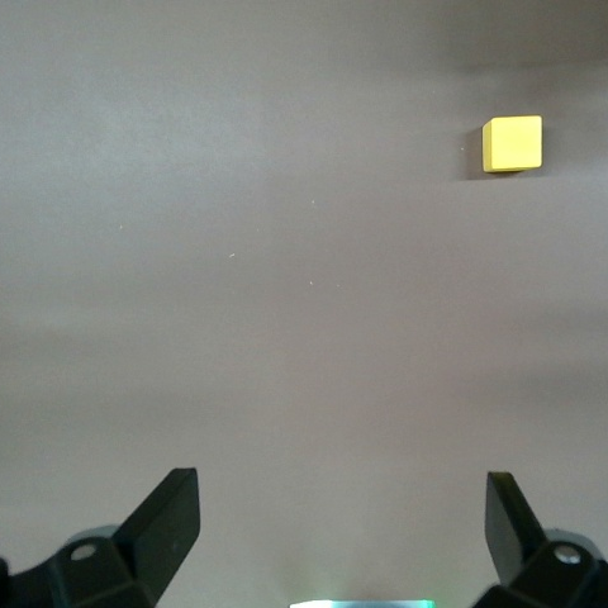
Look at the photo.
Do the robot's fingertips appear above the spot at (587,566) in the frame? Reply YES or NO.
YES
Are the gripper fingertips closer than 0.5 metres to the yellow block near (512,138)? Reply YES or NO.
YES
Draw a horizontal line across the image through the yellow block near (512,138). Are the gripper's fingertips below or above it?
below
